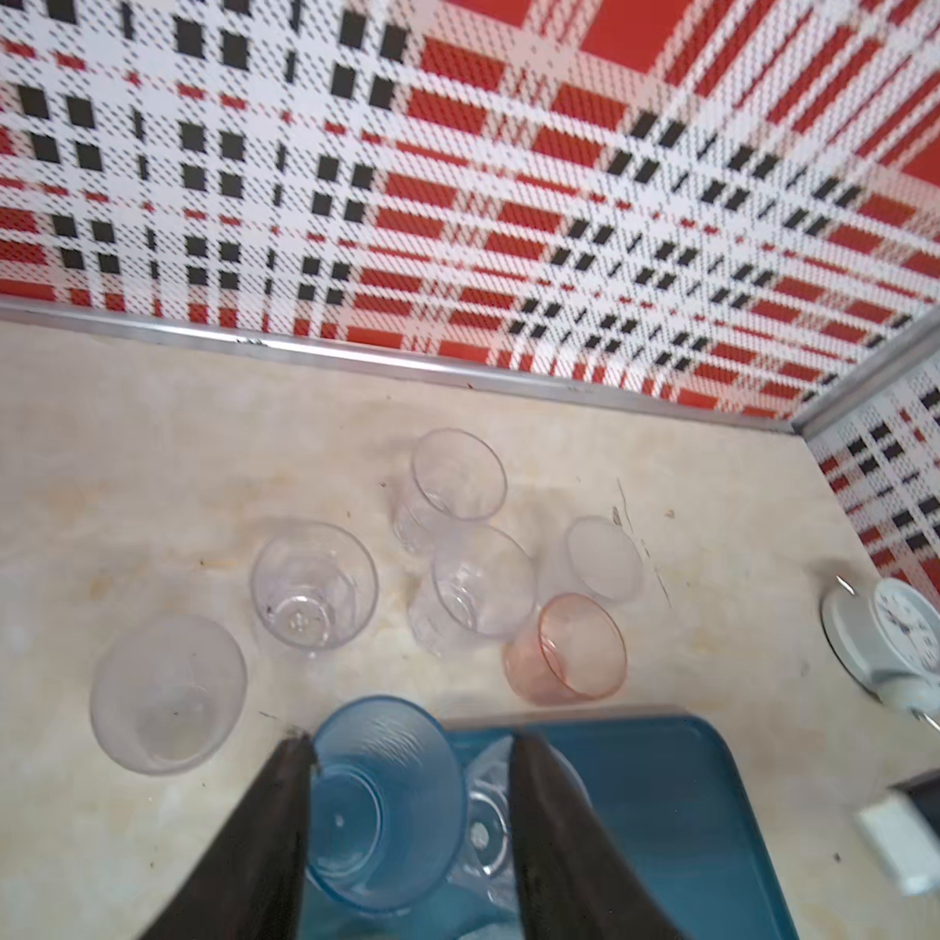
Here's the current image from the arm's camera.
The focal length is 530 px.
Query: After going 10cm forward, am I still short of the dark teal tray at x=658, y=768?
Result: yes
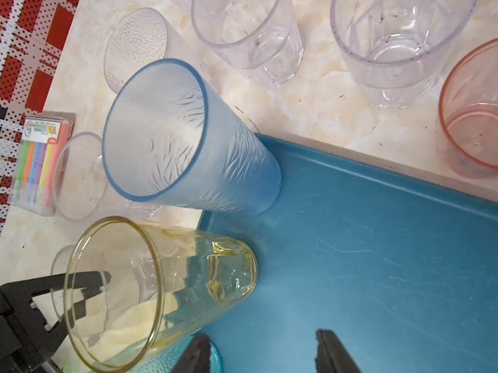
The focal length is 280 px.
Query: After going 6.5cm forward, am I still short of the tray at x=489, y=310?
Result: yes
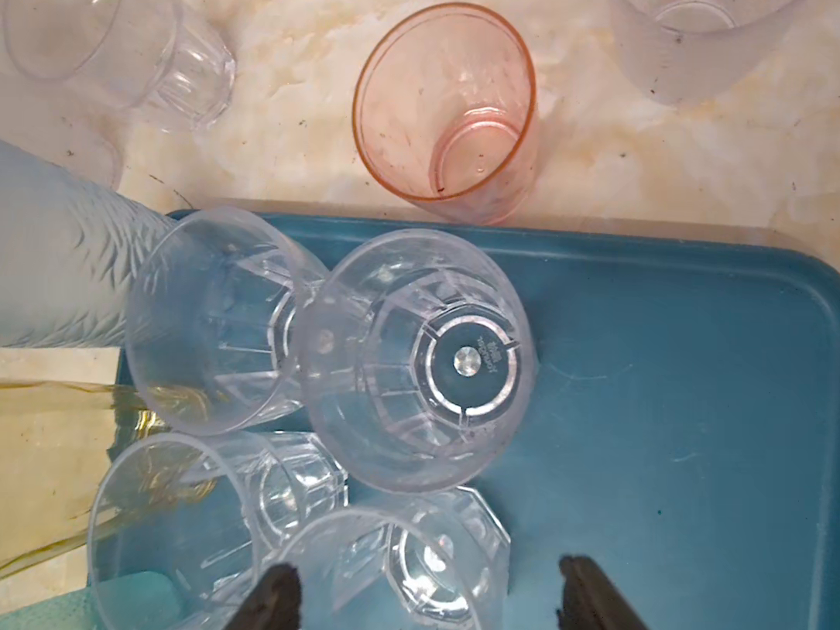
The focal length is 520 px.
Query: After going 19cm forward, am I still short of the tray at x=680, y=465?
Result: no
